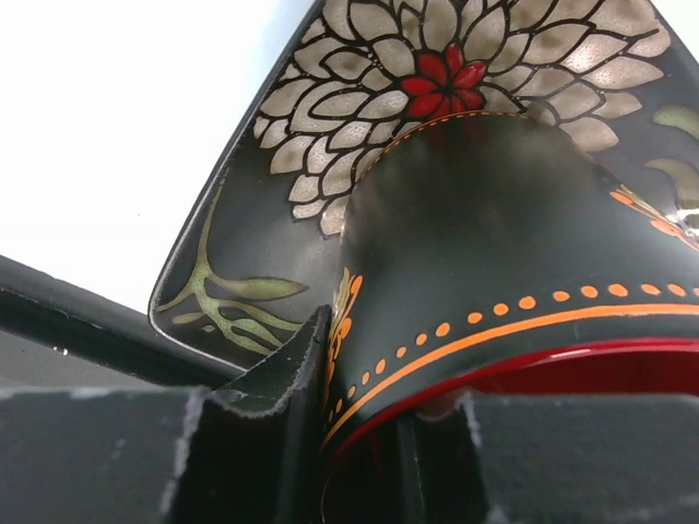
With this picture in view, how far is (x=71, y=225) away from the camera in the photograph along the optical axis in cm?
17.5

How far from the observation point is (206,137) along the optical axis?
6.28 inches

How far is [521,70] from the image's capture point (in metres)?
0.14

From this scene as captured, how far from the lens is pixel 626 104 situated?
150 millimetres

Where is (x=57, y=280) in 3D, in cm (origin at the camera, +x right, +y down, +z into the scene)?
(-13.4, 1.0, 19.3)

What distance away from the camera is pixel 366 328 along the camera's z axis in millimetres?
91

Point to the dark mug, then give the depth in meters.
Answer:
(490, 228), 0.090 meters

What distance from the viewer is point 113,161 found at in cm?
16.2

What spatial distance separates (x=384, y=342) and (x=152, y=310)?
0.378 feet

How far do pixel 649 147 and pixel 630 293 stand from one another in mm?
122

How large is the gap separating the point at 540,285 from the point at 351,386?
4.0 cm

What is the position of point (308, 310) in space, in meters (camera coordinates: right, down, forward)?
(-0.020, 0.023, 0.194)

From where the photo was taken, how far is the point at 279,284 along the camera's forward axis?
7.20 inches

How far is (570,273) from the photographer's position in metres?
0.07

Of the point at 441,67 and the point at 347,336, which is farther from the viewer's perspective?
the point at 441,67

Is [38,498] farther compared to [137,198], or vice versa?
[137,198]

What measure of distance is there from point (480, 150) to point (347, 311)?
0.193ft

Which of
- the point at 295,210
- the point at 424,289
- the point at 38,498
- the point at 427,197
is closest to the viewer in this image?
the point at 38,498
